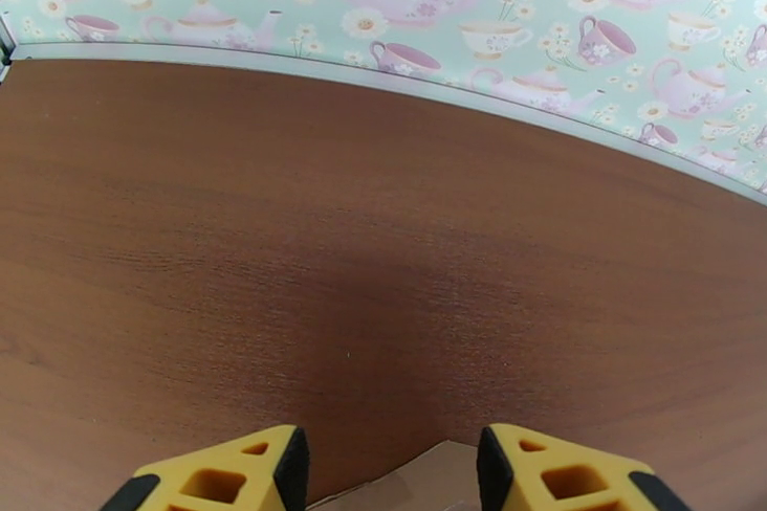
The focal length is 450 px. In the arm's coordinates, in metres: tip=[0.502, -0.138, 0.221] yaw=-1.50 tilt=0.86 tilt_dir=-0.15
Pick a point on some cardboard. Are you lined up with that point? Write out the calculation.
Cardboard: at (429, 493)
Spot straight below the gripper: (322, 397)
Error right in the image ≈ 0.076 m
Error up in the image ≈ -0.076 m
Image right, in the arm's axes = (cos(yaw), sin(yaw)) = (cos(-1.50), sin(-1.50)) = (0.071, -0.997)
Image up, in the arm's axes = (-sin(yaw), cos(yaw)) = (0.997, 0.071)
Move = error right * image right + error up * image up = 0.076 * (0.071, -0.997) + (-0.076) * (0.997, 0.071) = (-0.070, -0.081) m
Goal = tip + move = (0.502, -0.138) + (-0.070, -0.081) = (0.432, -0.219) m
Length of the move = sqrt((-0.070)^2 + (-0.081)^2) = 0.107 m
Lined up (within 0.02 m)? 0.107 >= 0.02, so no
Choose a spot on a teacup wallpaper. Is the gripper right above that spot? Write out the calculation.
Teacup wallpaper: at (671, 20)
Spot straight below the gripper: (322, 397)
Error right in the image ≈ 0.258 m
Error up in the image ≈ 0.278 m
Image right, in the arm's axes = (cos(yaw), sin(yaw)) = (cos(-1.50), sin(-1.50)) = (0.071, -0.997)
Image up, in the arm's axes = (-sin(yaw), cos(yaw)) = (0.997, 0.071)
Move = error right * image right + error up * image up = 0.258 * (0.071, -0.997) + 0.278 * (0.997, 0.071) = (0.295, -0.237) m
Goal = tip + move = (0.502, -0.138) + (0.295, -0.237) = (0.797, -0.375) m
Length of the move = sqrt(0.295^2 + (-0.237)^2) = 0.378 m
Lined up (within 0.02 m)? 0.378 >= 0.02, so no
